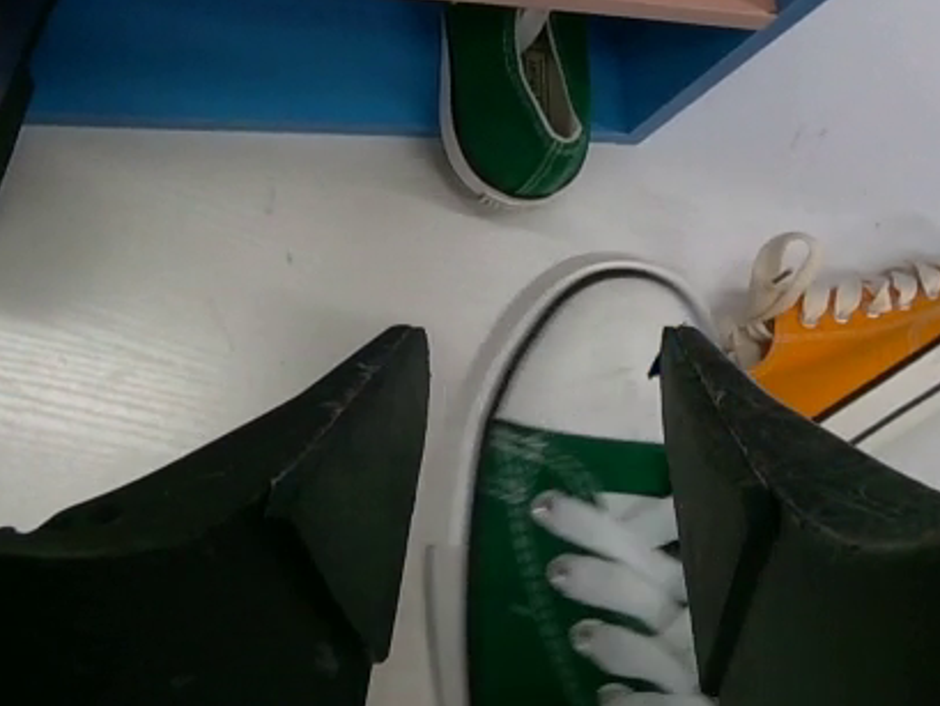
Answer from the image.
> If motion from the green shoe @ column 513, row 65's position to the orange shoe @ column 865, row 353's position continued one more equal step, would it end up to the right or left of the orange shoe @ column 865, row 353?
Right.
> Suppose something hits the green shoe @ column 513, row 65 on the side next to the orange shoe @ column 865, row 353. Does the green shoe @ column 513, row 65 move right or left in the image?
Left.
